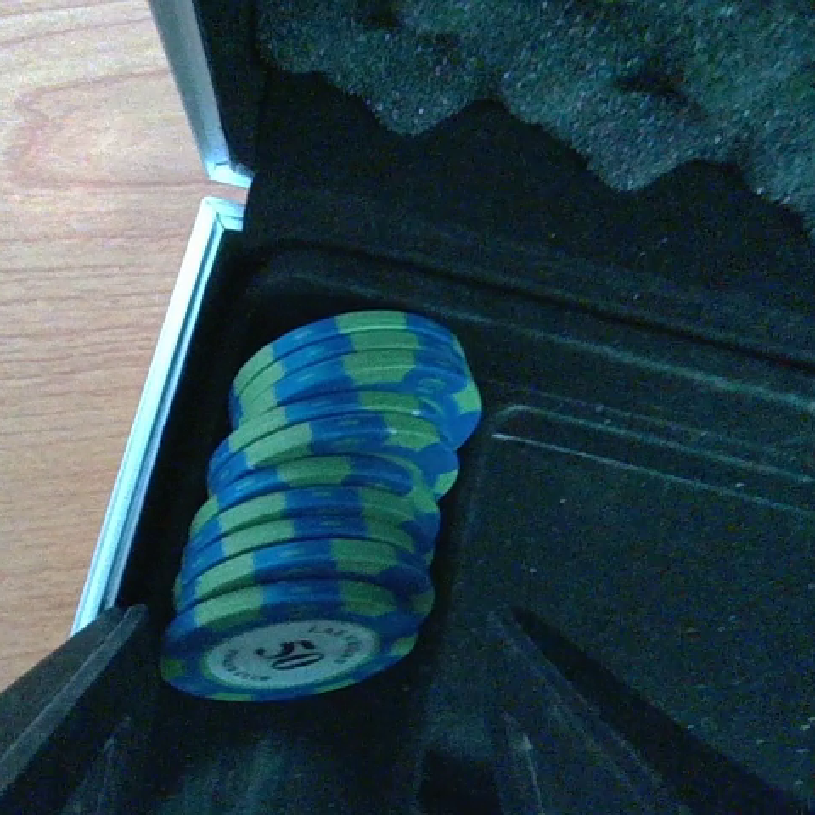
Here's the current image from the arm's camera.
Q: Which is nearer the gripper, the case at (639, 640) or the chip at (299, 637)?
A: chip
